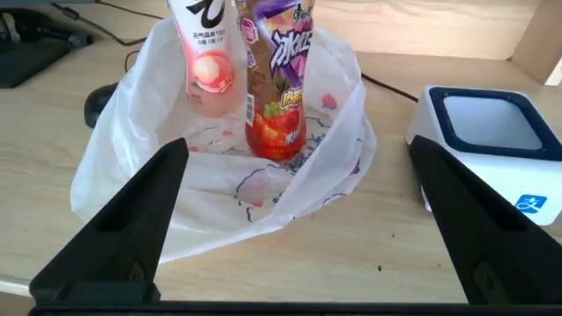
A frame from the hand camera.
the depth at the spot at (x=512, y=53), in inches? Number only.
20.4
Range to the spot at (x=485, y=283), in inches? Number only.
3.0
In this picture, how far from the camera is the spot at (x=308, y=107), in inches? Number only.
15.4
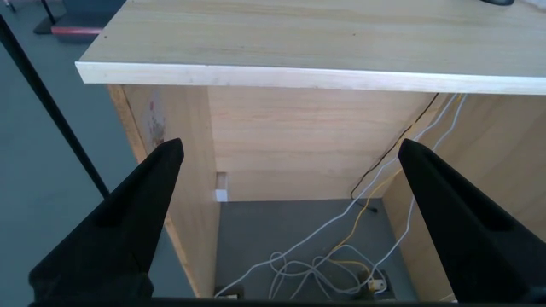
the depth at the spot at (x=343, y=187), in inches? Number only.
46.8
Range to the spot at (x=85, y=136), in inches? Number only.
54.6
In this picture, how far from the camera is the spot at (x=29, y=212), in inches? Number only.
45.4
